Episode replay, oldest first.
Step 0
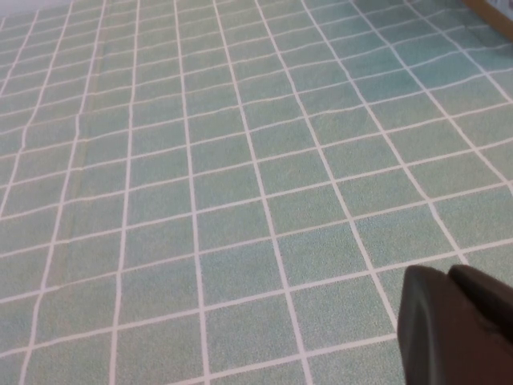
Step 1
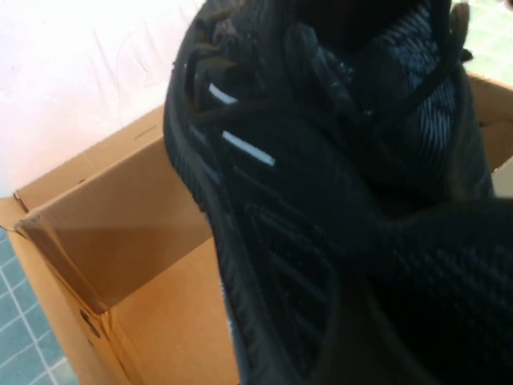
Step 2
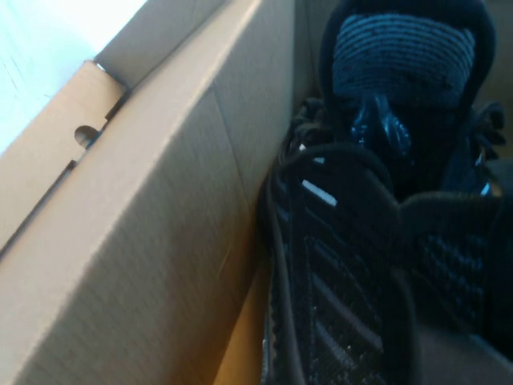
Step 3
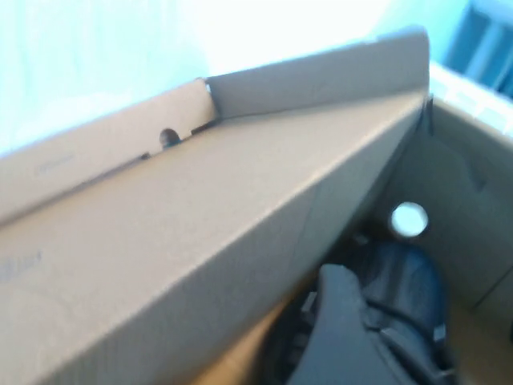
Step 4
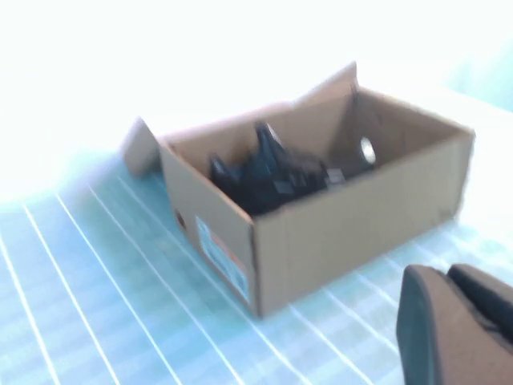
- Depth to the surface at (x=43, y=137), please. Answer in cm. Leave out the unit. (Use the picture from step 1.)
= 51.3
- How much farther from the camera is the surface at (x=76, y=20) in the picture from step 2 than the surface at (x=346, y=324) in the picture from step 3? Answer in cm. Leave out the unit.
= 28.8
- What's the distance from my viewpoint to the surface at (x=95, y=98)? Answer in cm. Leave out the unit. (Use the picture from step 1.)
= 52.3
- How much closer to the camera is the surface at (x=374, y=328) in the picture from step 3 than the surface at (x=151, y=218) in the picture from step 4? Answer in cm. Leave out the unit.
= 62.6
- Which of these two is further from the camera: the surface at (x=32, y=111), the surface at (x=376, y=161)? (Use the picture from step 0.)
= surface at (x=32, y=111)
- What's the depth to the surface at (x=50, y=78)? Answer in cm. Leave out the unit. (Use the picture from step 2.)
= 36.1
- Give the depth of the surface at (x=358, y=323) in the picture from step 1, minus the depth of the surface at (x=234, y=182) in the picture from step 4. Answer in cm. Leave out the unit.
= -52.4
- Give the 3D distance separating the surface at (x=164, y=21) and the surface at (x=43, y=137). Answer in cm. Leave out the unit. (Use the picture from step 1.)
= 17.6
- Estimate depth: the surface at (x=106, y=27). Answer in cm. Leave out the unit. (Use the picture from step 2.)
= 38.8
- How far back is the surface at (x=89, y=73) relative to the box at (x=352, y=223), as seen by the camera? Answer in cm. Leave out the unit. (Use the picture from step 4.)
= 16.8
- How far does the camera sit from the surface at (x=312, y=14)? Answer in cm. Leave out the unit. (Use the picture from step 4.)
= 82.9
